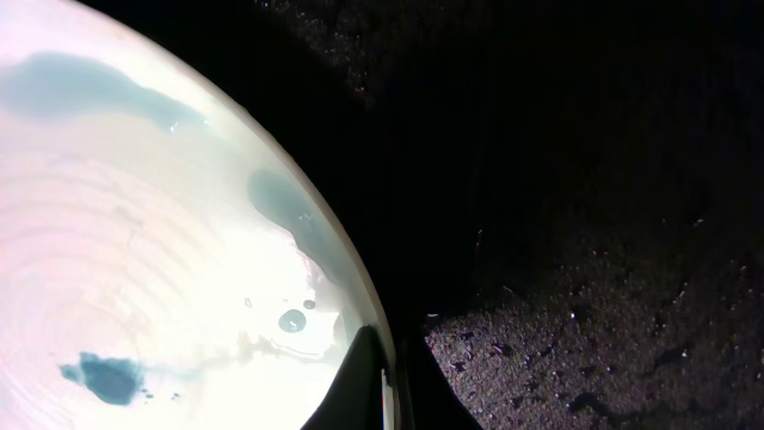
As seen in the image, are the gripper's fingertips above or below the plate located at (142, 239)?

The gripper's fingertips appear below the plate located at (142, 239) in the image.

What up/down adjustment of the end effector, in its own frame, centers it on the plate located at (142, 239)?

Move 25mm up.

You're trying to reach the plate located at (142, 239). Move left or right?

The plate located at (142, 239)? left.

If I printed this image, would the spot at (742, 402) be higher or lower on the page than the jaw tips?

The spot at (742, 402) is lower in the image.

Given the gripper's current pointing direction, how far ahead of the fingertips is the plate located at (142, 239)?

14mm forward.

